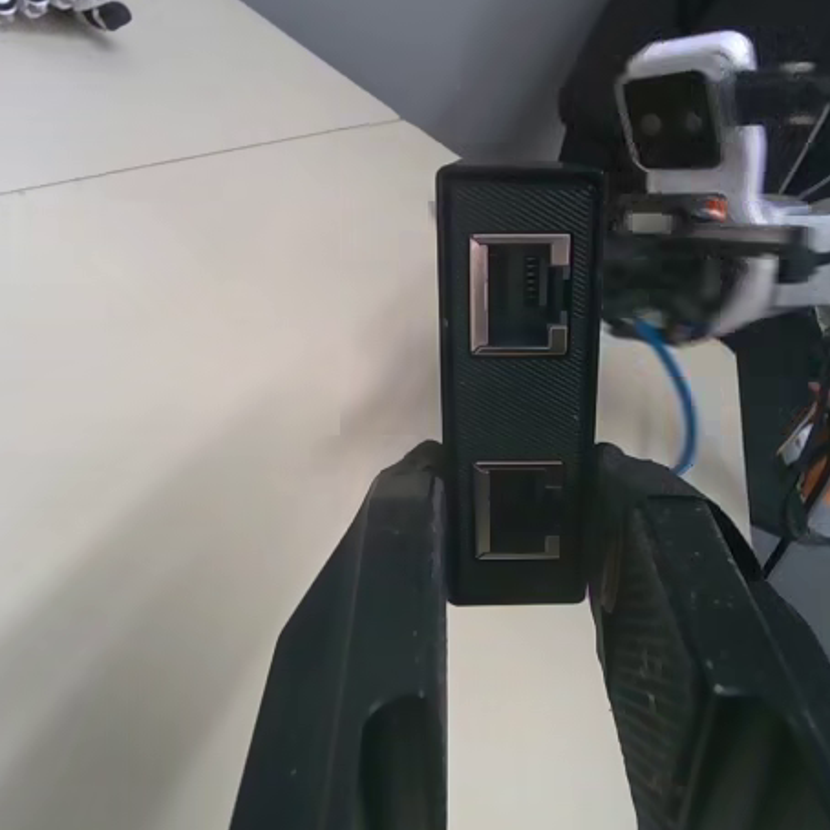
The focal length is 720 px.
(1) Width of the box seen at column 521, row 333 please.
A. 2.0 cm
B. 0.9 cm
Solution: A. 2.0 cm
